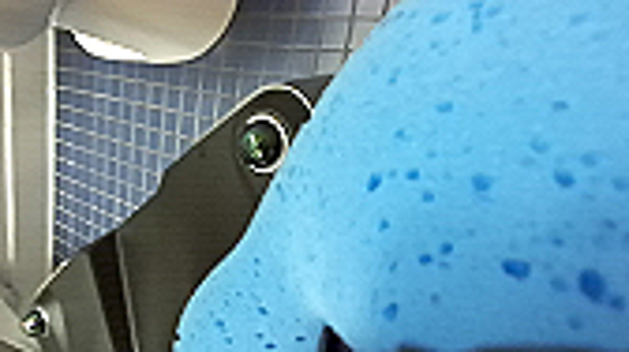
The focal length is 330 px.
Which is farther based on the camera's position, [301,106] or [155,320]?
[155,320]

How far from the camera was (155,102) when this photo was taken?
0.731 metres

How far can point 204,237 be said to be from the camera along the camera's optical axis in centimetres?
34.6

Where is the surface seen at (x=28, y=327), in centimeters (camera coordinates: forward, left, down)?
(52.0, 44.5, 23.9)

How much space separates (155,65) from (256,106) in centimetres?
54.0

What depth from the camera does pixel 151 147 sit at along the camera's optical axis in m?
0.754

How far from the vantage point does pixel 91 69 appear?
814 millimetres

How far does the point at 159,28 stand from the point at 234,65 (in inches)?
5.88

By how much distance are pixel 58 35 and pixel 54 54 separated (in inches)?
2.21

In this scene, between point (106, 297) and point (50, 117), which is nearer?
point (106, 297)

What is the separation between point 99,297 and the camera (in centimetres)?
45.5

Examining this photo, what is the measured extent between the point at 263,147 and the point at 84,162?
81.2cm

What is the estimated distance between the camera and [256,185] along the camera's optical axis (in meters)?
0.306

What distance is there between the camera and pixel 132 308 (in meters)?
0.464

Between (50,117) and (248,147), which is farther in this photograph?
(50,117)

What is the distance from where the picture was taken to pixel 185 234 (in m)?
0.363

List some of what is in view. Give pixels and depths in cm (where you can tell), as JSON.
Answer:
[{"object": "sponge", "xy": [451, 189]}, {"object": "floor", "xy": [140, 140], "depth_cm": 76.6}]

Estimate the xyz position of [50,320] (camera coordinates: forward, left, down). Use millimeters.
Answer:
(517, 407, 225)
